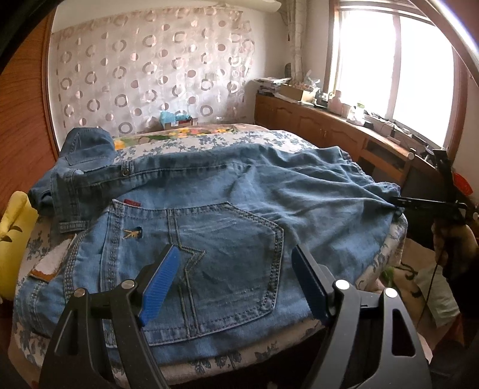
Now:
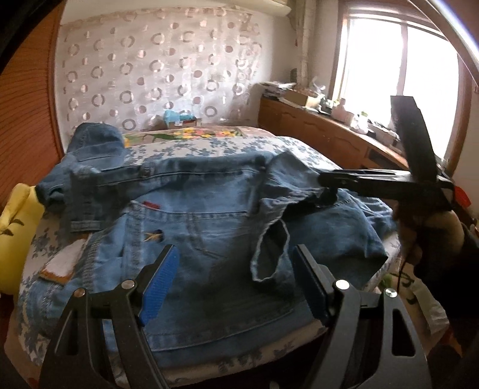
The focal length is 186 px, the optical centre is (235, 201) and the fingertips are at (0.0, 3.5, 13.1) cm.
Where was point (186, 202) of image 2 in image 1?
[167, 198]
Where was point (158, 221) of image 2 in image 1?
[138, 218]
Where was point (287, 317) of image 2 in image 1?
[271, 315]
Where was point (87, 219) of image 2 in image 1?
[74, 220]
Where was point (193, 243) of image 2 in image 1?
[170, 238]
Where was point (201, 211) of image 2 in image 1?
[180, 206]
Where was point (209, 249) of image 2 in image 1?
[185, 245]
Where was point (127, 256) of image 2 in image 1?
[105, 253]
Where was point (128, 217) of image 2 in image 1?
[109, 215]
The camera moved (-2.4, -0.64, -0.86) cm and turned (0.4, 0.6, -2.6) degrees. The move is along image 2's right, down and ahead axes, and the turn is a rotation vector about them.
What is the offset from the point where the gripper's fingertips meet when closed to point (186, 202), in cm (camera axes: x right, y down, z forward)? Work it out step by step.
In image 1: (167, 198)
Lens distortion: too large to triangulate
Depth ≈ 21.5 cm
Right of the camera = (x − centre x) × depth / focal length = (186 − 235) × 21.5 / 186 = -5.7 cm
Down from the camera = (y − centre y) × depth / focal length = (202 − 201) × 21.5 / 186 = 0.1 cm
From the fingertips = (right, down, depth) − fingertips = (-5.7, 0.1, 21.5) − (0.0, 3.5, 13.1) = (-5.7, -3.4, 8.4) cm
Is that point where the fingertips would close? no
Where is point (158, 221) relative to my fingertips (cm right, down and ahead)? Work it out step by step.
In image 1: (138, 218)
Lens distortion: too large to triangulate
Depth ≈ 18.5 cm
Right of the camera ≈ -8.2 cm
Down from the camera ≈ 2.2 cm
From the fingertips = (right, down, depth) − fingertips = (-8.2, 2.2, 18.5) − (0.0, 3.5, 13.1) = (-8.2, -1.3, 5.4) cm
Is that point where the fingertips would close? no
